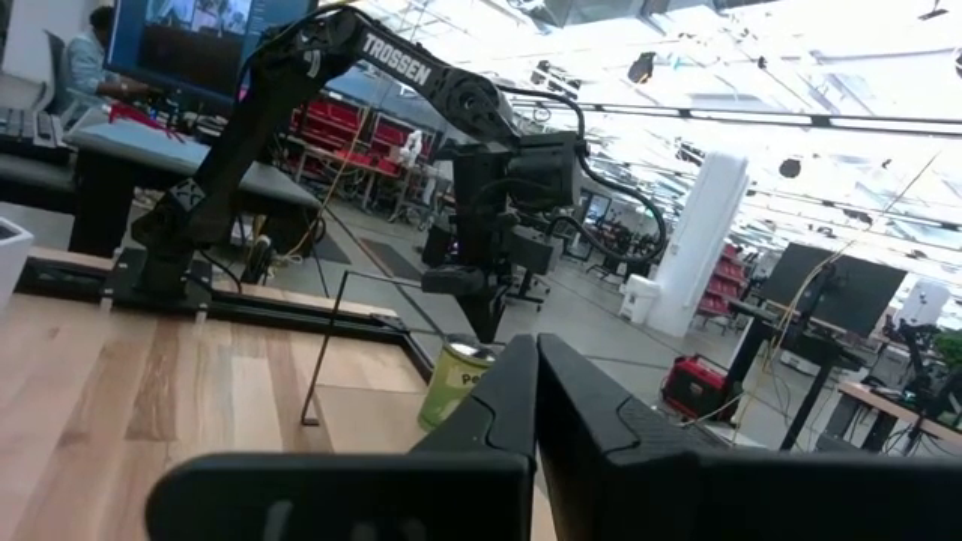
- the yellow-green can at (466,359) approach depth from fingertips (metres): 0.343
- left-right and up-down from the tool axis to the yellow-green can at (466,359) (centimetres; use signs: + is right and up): (-3.2, -20.3)
